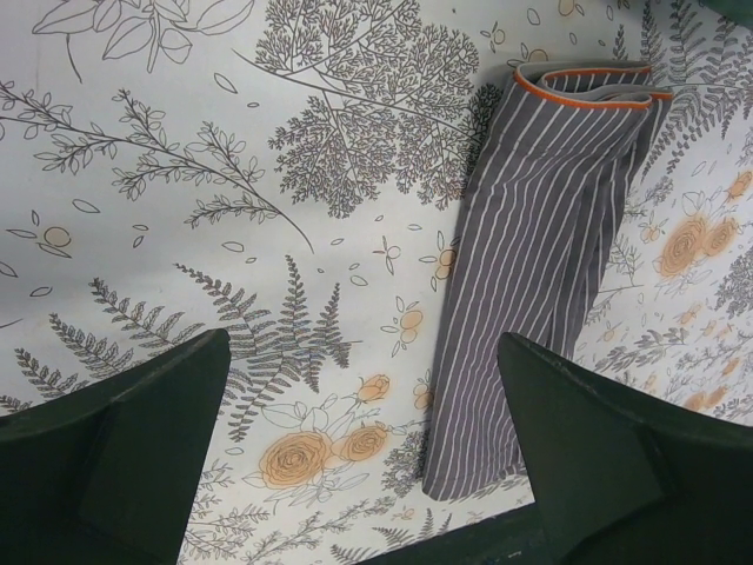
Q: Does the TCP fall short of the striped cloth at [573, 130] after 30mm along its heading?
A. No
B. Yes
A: B. Yes
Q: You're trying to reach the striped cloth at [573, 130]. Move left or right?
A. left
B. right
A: B. right
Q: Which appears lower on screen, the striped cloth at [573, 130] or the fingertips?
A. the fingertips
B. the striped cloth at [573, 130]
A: A. the fingertips
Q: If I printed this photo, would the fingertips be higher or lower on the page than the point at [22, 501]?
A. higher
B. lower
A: A. higher
